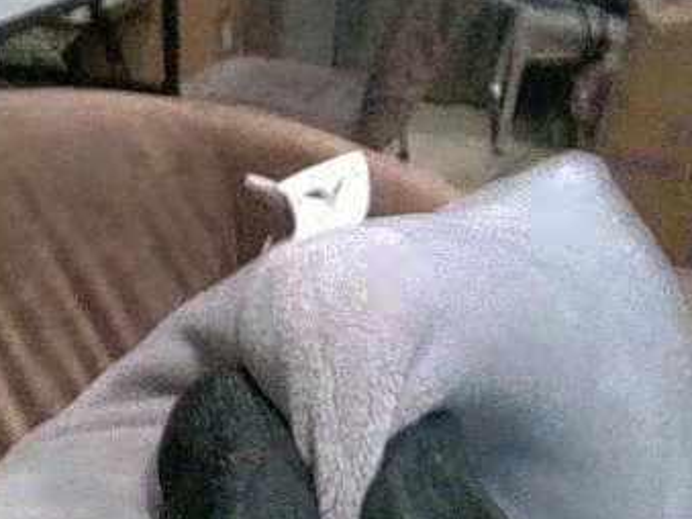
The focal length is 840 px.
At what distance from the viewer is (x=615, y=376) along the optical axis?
125mm

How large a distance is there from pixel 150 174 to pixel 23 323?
14.4cm

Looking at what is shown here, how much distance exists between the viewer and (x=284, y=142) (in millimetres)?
639

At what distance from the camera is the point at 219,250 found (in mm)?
602

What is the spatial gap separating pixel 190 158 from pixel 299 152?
0.082 meters

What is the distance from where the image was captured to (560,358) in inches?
4.47

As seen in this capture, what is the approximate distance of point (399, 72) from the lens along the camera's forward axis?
134.5 cm

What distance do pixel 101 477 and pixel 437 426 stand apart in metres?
0.047

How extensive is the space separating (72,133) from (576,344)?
0.514 m

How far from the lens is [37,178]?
1.771ft

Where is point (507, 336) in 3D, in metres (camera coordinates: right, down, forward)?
(0.019, 0.009, 0.102)

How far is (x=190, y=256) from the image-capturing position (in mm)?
589

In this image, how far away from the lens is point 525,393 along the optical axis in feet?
0.335

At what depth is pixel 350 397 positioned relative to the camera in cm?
7.5

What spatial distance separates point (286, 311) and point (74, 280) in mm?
479

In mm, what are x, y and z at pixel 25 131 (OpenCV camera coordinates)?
(-219, -88, 560)

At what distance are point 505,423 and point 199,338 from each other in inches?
1.47

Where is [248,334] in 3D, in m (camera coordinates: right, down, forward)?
(-0.010, 0.008, 0.085)
